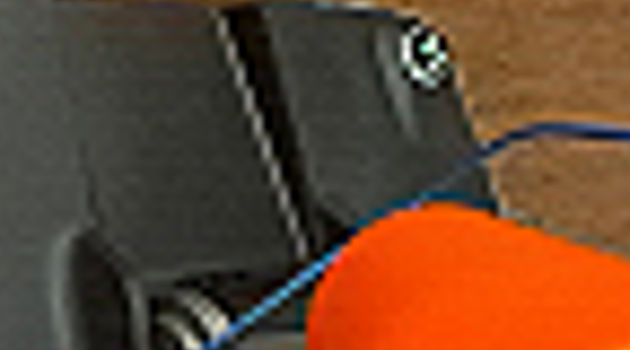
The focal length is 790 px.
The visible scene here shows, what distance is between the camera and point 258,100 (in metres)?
0.679

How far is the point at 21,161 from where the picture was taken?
489 millimetres

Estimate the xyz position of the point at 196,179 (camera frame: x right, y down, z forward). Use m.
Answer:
(-0.094, 0.003, 0.618)

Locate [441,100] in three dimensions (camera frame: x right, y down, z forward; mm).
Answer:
(120, -73, 788)

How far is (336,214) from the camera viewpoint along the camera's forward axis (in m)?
0.657

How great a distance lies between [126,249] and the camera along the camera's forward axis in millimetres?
554

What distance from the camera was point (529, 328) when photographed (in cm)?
14.1

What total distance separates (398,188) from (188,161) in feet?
0.639

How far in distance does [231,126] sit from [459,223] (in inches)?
18.73

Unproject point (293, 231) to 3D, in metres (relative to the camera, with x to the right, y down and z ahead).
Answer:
(-0.019, 0.046, 0.647)

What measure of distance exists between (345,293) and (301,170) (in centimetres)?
46.0

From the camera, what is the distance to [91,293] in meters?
0.478

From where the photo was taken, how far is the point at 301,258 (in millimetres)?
632

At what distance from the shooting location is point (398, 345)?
0.520 ft

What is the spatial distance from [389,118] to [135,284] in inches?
13.40

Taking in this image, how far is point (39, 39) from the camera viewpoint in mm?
527
